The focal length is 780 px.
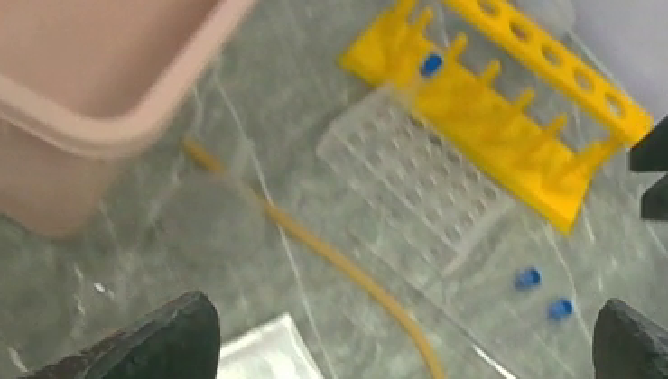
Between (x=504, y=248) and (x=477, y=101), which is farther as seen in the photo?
(x=477, y=101)

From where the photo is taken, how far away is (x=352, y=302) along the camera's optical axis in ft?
1.705

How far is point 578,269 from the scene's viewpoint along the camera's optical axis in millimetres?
616

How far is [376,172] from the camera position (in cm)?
58.4

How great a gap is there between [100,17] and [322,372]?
0.286 meters

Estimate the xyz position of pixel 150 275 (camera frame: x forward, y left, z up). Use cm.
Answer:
(47.8, 10.7, -5.1)

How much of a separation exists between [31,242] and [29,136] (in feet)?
0.355

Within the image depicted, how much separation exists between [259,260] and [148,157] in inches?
3.81

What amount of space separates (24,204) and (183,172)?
0.366ft

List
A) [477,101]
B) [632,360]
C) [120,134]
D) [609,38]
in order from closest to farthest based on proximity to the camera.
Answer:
[632,360]
[120,134]
[477,101]
[609,38]

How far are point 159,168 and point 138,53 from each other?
0.090 m

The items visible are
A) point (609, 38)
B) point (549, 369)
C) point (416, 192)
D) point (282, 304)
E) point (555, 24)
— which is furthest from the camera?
point (609, 38)

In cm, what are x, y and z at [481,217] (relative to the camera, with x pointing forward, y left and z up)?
(60.3, -11.6, -2.2)

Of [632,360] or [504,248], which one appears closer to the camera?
[632,360]

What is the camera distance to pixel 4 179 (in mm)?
422

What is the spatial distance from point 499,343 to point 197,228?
0.736ft

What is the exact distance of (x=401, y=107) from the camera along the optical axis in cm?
60.4

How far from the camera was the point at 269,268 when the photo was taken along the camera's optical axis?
51.0cm

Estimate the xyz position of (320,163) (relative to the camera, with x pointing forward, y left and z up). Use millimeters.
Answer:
(571, 8, 19)

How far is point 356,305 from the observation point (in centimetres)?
51.9

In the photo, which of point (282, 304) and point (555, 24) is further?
point (555, 24)

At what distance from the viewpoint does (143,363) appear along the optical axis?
11.4cm

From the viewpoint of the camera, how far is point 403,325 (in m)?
0.521
